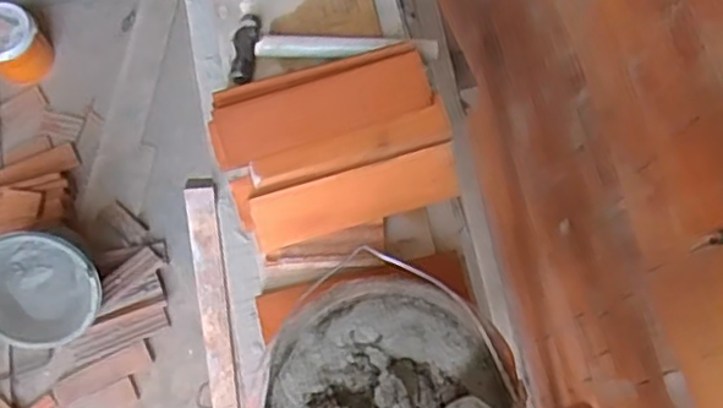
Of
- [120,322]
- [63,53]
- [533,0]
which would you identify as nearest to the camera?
[533,0]

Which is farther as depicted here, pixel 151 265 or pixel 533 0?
pixel 151 265

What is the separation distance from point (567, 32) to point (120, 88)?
130.5 cm

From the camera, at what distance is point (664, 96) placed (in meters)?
0.838

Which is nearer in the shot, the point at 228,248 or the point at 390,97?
the point at 390,97

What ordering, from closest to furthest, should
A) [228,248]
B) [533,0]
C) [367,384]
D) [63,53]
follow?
[367,384] < [228,248] < [533,0] < [63,53]

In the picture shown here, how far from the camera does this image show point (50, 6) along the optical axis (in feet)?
6.792

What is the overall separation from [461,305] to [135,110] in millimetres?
1498

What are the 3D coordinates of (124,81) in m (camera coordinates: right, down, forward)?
(-0.632, -0.327, 1.997)

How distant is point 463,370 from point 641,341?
1.584ft

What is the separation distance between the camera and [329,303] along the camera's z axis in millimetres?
693

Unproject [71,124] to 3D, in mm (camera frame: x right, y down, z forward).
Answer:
(-753, -207, 1954)

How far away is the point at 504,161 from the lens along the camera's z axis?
1.559m

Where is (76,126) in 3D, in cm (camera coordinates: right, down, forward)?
(-74.0, -20.1, 195.2)

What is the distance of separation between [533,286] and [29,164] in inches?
50.33

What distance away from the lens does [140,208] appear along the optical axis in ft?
6.141

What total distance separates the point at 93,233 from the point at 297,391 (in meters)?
1.339

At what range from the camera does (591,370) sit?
4.288 ft

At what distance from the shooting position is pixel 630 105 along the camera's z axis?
3.059 ft

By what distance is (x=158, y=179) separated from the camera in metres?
1.894

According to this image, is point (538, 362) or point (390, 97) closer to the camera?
point (390, 97)

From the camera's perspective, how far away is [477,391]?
2.223ft

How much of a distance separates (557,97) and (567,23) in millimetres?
129
